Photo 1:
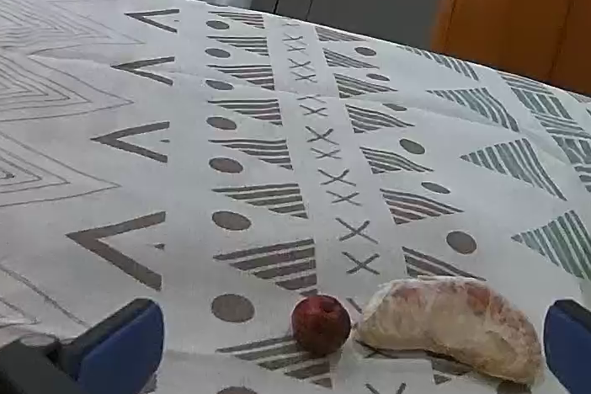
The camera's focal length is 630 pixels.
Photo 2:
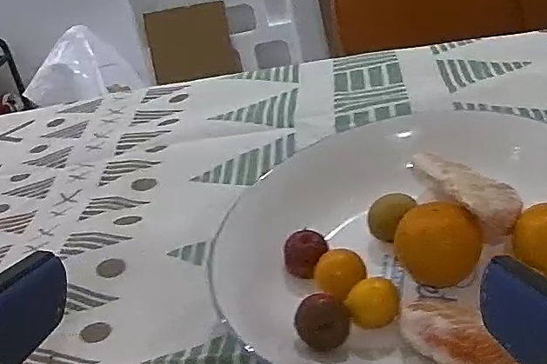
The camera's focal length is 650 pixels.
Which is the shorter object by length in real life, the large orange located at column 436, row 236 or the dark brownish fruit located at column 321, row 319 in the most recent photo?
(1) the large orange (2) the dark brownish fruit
(2)
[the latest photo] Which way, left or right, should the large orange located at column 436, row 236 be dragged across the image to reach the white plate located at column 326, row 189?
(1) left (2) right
(1)
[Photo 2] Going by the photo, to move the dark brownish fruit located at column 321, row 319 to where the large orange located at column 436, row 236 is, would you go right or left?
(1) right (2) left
(1)
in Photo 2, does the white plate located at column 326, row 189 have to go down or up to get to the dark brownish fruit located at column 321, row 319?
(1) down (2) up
(1)
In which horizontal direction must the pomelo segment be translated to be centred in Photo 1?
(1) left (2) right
(1)
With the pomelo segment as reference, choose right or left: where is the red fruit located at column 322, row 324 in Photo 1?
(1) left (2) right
(1)
